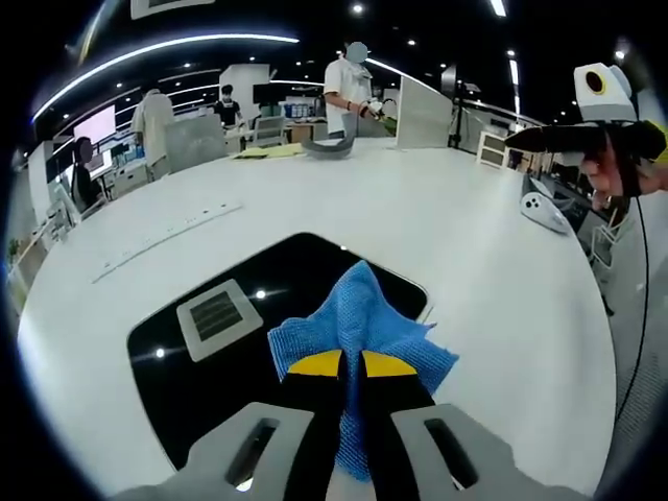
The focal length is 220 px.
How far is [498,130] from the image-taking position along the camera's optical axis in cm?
444.1

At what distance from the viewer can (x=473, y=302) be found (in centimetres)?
17.2

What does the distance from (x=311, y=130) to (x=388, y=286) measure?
478.0cm

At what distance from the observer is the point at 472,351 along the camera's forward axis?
13.2 centimetres

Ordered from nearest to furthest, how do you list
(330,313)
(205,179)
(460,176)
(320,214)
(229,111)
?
(330,313) → (320,214) → (205,179) → (460,176) → (229,111)

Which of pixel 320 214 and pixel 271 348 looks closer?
pixel 271 348

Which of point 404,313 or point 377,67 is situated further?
point 377,67

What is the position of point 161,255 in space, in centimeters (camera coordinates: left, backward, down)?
(23.7, -21.0, -0.1)

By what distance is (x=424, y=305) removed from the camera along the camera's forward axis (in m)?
0.164

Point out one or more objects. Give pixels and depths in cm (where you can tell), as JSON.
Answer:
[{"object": "mirror", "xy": [261, 313]}, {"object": "white table", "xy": [470, 240], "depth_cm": 26.0}]

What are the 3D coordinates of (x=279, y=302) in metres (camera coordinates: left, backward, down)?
(0.051, -0.163, 0.036)

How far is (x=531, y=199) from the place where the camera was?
34.9 centimetres

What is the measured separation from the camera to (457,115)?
1418 millimetres

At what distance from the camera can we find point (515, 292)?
0.180m

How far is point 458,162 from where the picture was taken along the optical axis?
814 mm

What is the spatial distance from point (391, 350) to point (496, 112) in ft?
23.565

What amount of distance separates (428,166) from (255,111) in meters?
5.199

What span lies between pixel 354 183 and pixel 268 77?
659.7 cm
